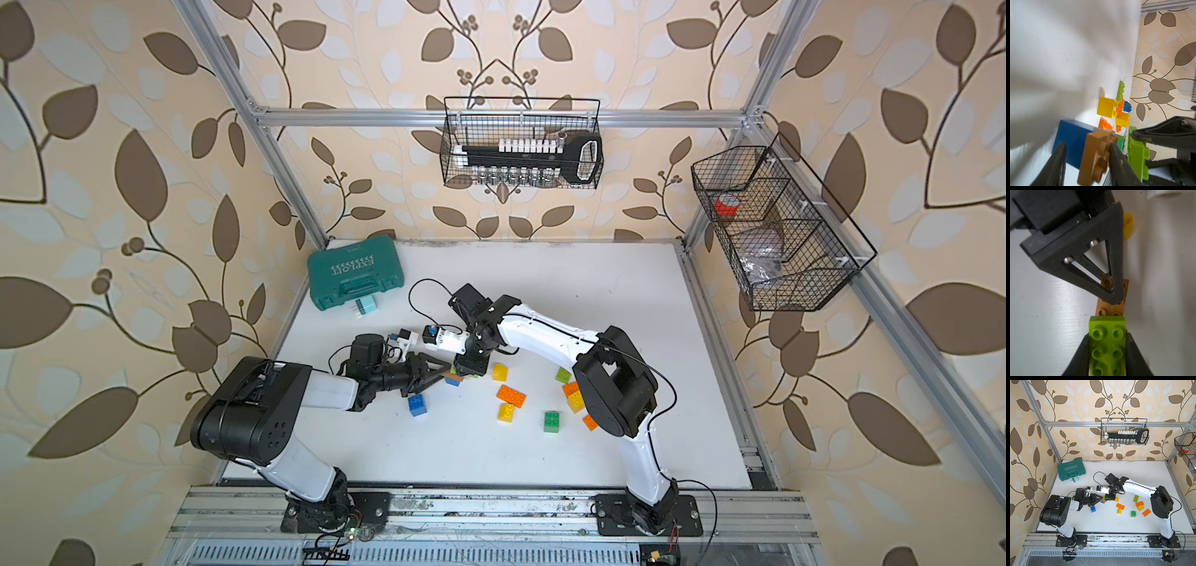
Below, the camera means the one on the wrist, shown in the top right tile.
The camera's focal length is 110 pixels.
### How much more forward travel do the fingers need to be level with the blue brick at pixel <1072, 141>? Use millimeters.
8 mm

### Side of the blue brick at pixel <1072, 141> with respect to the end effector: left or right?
Left

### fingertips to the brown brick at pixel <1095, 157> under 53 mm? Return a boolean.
True

